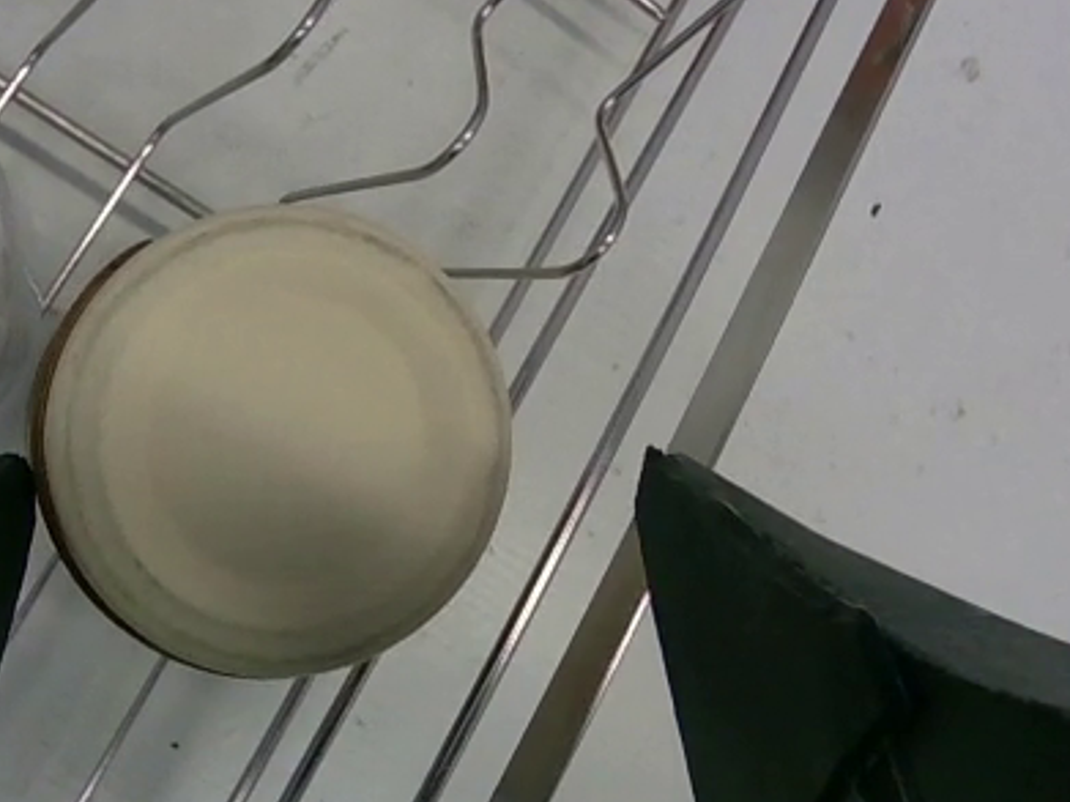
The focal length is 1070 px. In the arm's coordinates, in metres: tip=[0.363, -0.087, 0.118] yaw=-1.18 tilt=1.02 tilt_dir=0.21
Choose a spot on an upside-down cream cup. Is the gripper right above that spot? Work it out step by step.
Upside-down cream cup: at (277, 442)
Spot straight below the gripper: (325, 540)
Gap right in the image ≈ -0.007 m
Gap up in the image ≈ 0.014 m
Image right, in the arm's axes = (cos(yaw), sin(yaw)) = (cos(-1.18), sin(-1.18)) = (0.381, -0.925)
Image up, in the arm's axes = (-sin(yaw), cos(yaw)) = (0.925, 0.381)
Move = gap right × image right + gap up × image up = -0.007 × (0.381, -0.925) + 0.014 × (0.925, 0.381) = (0.010, 0.012) m
Goal = tip + move = (0.363, -0.087) + (0.010, 0.012) = (0.373, -0.075) m
Distance to move = √(0.010² + 0.012²) = 0.016 m
Lined up (within 0.02 m)? 0.016 < 0.02, so yes
